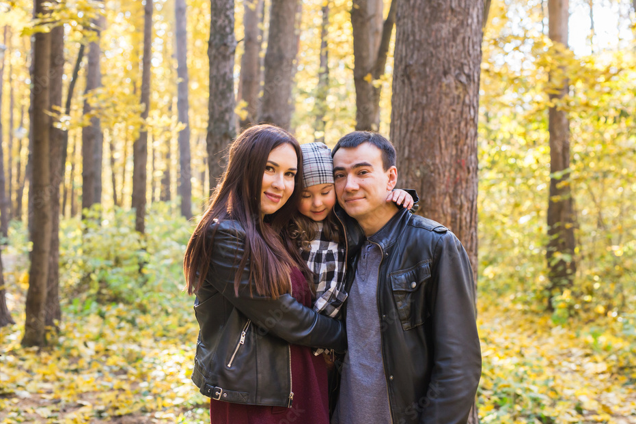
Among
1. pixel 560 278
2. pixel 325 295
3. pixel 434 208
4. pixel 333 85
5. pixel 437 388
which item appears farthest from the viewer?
pixel 333 85

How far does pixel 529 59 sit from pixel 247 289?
7.60 meters

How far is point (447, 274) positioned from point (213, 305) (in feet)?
3.55

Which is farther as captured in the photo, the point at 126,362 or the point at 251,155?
the point at 126,362

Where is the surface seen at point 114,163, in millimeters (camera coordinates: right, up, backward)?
(-10255, 2443, -24864)

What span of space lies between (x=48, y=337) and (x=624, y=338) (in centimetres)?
766

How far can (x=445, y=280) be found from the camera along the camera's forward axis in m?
2.11

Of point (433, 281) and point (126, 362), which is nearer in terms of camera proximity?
point (433, 281)

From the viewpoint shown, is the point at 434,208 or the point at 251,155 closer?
the point at 251,155

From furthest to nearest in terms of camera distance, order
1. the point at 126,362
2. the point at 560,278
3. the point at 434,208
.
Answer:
the point at 560,278 > the point at 126,362 > the point at 434,208

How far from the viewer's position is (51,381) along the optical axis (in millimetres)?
5392

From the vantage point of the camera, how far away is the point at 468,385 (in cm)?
204

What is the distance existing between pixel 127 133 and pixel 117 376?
5.41 m

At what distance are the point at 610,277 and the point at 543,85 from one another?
138 inches

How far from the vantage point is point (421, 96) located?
11.3 feet

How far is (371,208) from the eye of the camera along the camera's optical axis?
242 centimetres

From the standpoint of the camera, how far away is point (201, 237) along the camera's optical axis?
227cm

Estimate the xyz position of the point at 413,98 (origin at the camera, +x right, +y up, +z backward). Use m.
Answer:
(0.68, 0.80, -3.49)

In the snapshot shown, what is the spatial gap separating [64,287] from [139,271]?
1322 millimetres

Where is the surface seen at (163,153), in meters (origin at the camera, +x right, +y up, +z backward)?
(-9.40, 3.54, -30.06)

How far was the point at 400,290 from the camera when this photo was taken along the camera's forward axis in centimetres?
220

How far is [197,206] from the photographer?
2004 centimetres

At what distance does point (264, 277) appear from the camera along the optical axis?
2.18 m
